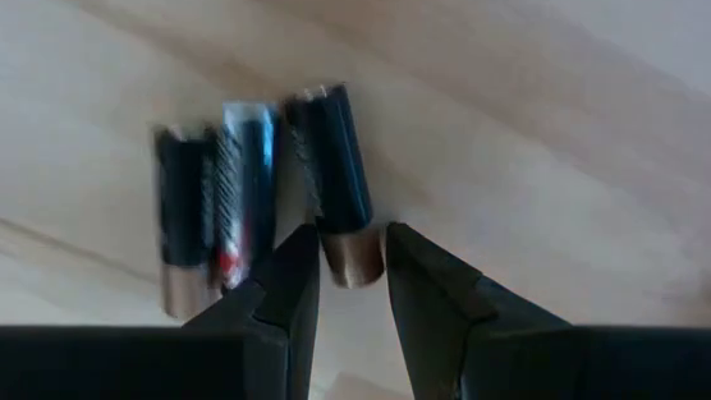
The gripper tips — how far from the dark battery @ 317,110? The dark battery @ 317,110 is 3.8 centimeters away.
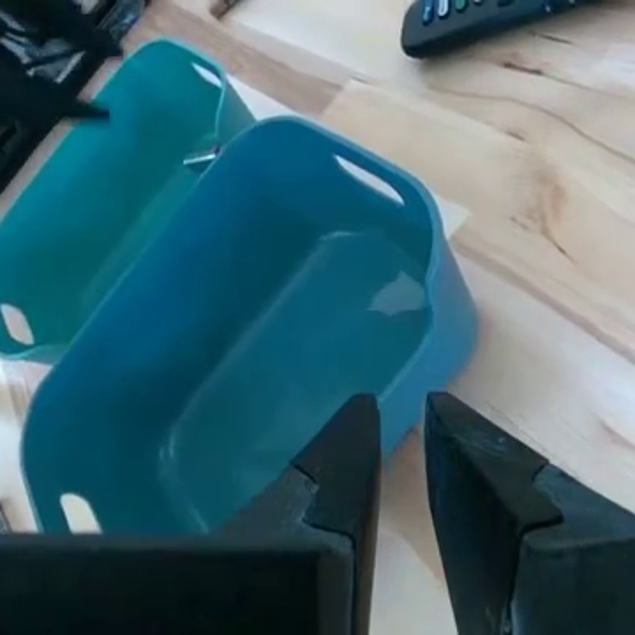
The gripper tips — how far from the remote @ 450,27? The remote @ 450,27 is 28.0 centimeters away.
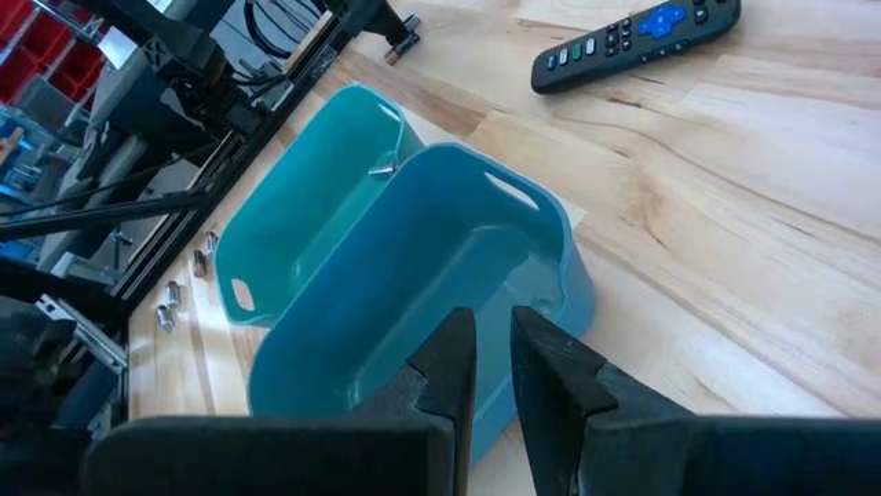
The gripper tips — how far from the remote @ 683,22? The remote @ 683,22 is 28.2 centimeters away.
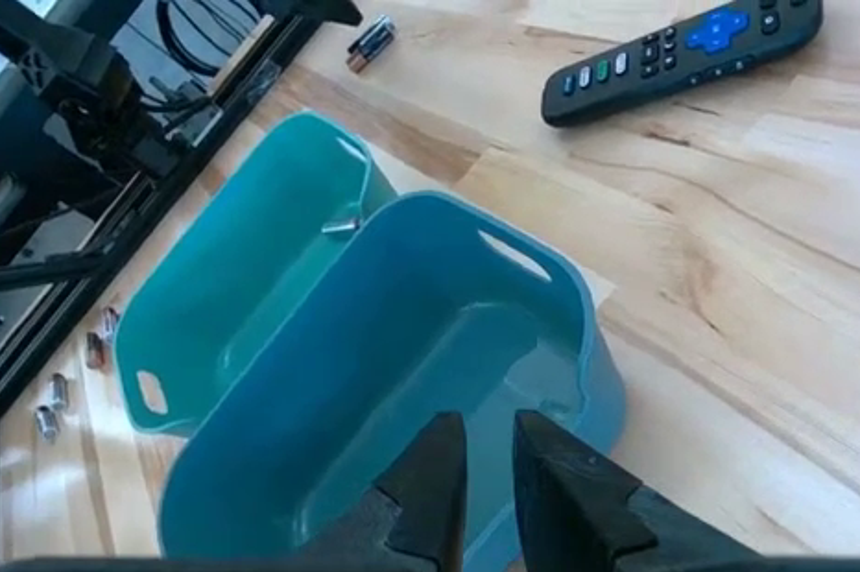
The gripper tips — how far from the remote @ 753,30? The remote @ 753,30 is 28.2 centimeters away.
